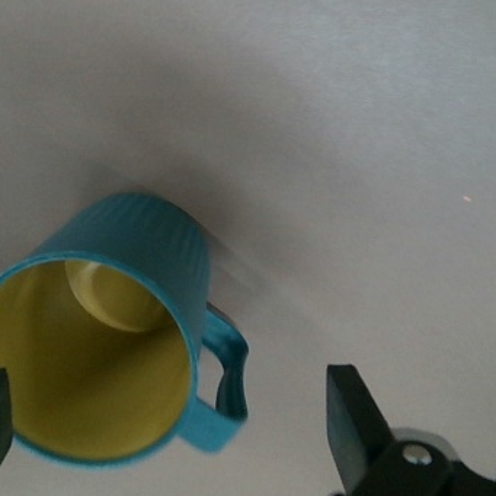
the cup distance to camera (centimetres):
28.7
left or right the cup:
left
